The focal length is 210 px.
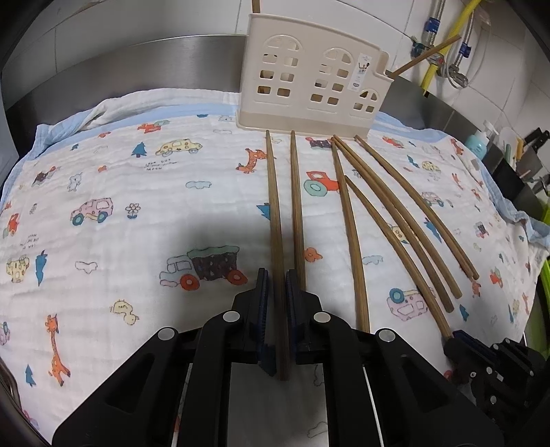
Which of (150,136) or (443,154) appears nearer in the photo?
(150,136)

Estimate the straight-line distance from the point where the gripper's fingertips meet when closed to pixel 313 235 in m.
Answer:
0.045

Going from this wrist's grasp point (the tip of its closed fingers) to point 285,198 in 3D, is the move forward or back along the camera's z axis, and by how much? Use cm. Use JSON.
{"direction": "forward", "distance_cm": 4.3}

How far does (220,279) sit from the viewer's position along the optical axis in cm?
12.1

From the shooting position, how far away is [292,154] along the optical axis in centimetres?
21.3

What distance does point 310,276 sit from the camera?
134 millimetres

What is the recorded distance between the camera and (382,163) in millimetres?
242

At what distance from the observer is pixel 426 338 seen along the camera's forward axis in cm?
11.2

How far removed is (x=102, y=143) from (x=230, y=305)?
251mm

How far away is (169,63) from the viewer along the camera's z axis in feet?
0.698

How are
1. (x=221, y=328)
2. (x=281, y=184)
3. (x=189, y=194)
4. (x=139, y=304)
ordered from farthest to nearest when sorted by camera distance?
(x=281, y=184) > (x=189, y=194) > (x=139, y=304) > (x=221, y=328)

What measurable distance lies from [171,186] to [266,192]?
8.0cm

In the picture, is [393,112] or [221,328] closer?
[221,328]

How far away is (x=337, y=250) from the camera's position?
0.493 ft

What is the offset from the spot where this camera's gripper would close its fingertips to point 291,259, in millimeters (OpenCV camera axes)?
(10, -10, 8)

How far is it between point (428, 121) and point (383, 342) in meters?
0.626

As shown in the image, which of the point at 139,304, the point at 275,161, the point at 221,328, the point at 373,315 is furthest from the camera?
the point at 275,161

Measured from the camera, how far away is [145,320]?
0.095 metres

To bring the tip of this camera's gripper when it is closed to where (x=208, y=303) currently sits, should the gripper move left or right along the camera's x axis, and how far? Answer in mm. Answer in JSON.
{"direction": "left", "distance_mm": 39}

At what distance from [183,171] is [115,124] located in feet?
0.577

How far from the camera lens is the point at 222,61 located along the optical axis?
0.783ft

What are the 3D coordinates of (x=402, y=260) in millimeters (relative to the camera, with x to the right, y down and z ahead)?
(105, 32, 154)

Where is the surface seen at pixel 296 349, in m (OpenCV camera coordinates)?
(0.007, 0.046, 0.067)

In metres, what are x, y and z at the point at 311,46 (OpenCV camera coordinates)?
(0.036, -0.181, 0.161)

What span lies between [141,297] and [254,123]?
0.713 feet

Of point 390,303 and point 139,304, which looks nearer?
point 139,304

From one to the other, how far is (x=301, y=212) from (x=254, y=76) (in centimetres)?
15.5
